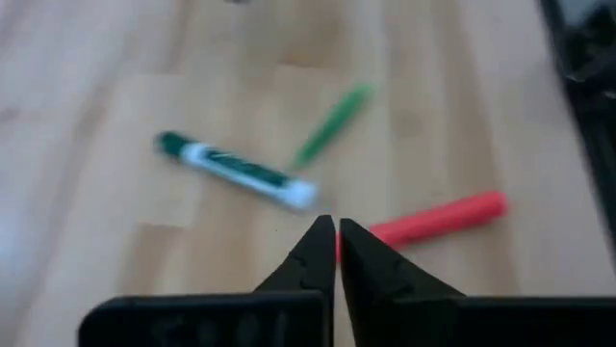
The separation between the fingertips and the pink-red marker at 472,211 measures 135mm.
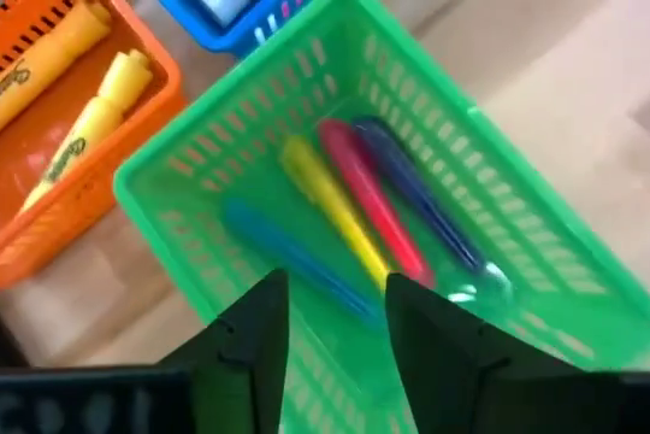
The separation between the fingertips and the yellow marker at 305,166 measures 85mm.
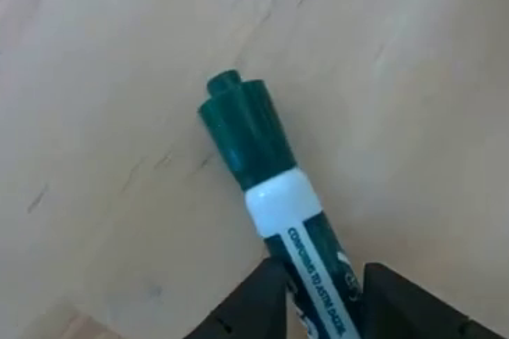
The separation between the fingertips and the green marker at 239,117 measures 45mm.
